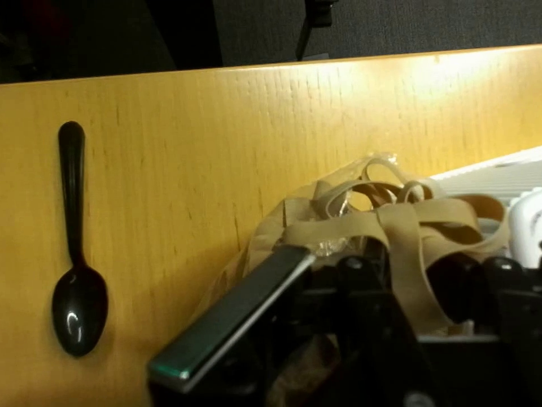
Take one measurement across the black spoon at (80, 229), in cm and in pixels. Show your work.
Actual size ≈ 16.1 cm
Edge pixels: (80, 125), (80, 356)
Apparent size = 356 - 125 = 231 px
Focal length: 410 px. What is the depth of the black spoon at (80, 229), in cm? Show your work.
Depth = focal length · actual size / apparent size = 410 · 16.1 / 231 = 28.6 cm
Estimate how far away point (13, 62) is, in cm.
34.3
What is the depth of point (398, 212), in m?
0.15
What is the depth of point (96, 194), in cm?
30.0
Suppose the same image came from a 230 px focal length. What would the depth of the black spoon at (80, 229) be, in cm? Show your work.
Depth = focal length · actual size / apparent size = 230 · 16.1 / 231 = 16.0 cm
